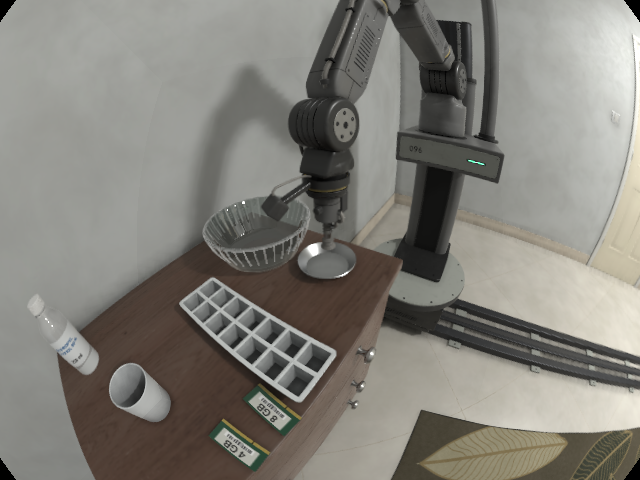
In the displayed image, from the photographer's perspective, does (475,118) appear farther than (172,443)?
Yes

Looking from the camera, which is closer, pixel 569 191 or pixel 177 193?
pixel 177 193

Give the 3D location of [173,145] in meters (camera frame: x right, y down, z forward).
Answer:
(-0.308, -0.199, 0.396)

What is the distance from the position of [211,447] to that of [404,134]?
713 mm

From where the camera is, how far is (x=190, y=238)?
0.50 meters

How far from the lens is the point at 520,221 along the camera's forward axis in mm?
1388

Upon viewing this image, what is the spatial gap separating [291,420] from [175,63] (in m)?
0.63

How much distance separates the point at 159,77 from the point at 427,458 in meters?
1.25

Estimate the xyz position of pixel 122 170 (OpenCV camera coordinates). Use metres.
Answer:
(-0.375, -0.132, 0.318)

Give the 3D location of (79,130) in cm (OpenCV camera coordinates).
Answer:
(-41.5, -18.9, 21.4)

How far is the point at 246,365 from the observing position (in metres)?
0.24

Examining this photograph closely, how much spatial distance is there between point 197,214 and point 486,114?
88.2cm

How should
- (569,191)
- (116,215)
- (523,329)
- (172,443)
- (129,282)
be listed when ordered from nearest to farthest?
1. (172,443)
2. (116,215)
3. (129,282)
4. (523,329)
5. (569,191)

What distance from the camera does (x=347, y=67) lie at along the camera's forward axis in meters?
0.23

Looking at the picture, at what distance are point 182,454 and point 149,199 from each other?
0.45 meters

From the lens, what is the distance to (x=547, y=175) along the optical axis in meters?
1.09

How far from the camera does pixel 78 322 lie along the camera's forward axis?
27.4 cm

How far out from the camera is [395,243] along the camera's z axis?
3.504 feet

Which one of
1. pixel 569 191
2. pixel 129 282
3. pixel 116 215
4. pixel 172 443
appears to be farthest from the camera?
pixel 569 191

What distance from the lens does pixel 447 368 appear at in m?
0.75

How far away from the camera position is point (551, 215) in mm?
1185

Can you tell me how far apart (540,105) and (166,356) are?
2.17 m

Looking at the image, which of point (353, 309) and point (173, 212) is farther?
point (173, 212)
